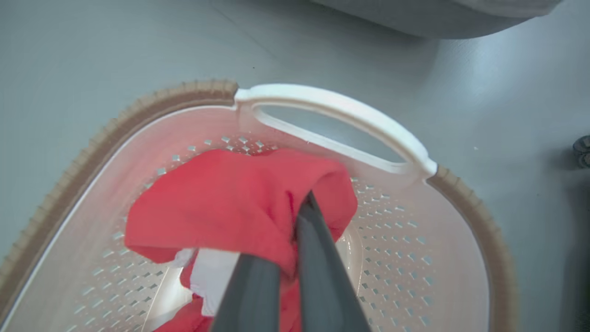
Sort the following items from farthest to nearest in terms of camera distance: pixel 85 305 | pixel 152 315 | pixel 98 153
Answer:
pixel 152 315, pixel 85 305, pixel 98 153

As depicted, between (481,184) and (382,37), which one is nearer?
(481,184)

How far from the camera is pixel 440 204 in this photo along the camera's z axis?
11.4 cm

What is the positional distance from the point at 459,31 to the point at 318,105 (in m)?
0.24

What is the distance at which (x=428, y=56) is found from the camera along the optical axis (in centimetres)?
34.3

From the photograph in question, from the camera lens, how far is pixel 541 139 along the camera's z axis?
317 millimetres

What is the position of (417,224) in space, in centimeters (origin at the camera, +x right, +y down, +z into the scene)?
(7.3, 4.0, 13.4)

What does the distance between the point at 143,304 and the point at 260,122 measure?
0.687 feet

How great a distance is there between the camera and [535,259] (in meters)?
0.27

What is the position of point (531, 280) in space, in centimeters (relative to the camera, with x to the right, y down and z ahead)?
(29.6, 15.3, 26.5)

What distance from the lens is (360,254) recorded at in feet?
0.66

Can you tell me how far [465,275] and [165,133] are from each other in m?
0.19

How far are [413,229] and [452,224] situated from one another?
0.03 m

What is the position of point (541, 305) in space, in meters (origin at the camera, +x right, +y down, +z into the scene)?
(0.306, 0.182, 0.257)

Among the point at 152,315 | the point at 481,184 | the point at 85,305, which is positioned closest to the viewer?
the point at 85,305

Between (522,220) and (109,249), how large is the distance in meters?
0.46

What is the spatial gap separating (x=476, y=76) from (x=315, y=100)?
0.38 metres

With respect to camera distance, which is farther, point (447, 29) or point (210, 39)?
point (210, 39)

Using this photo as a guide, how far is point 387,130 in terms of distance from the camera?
9.6 centimetres

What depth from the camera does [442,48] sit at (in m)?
0.35

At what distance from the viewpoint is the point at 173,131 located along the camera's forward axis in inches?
5.67

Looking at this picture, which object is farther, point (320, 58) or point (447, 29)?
point (320, 58)

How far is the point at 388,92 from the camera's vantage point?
321mm
